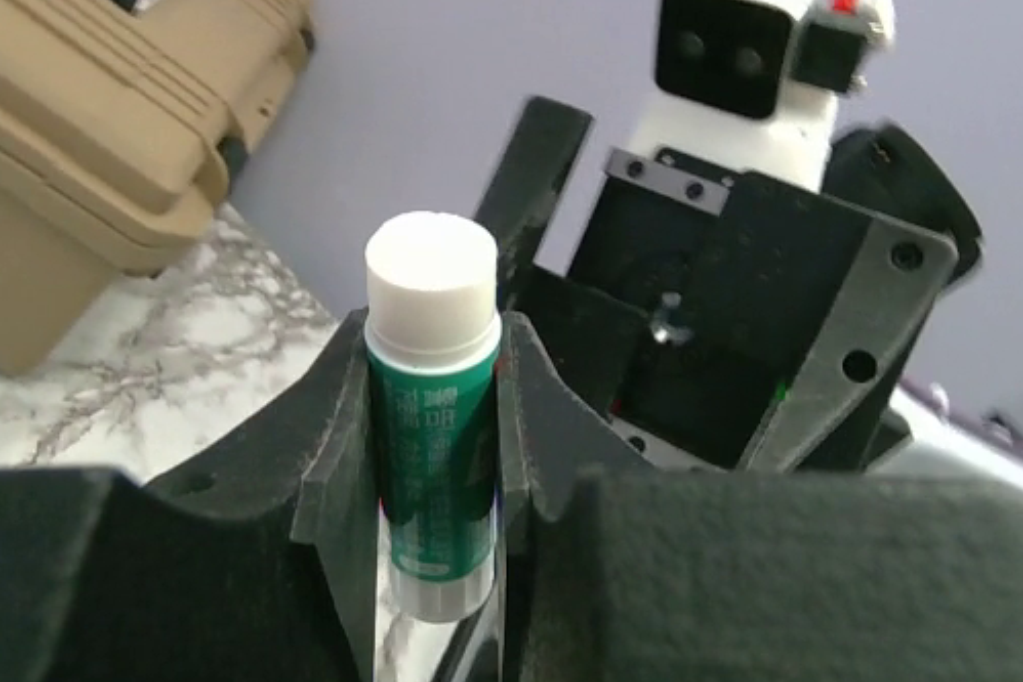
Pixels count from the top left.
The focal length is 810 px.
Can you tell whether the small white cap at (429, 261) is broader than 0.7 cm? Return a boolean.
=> True
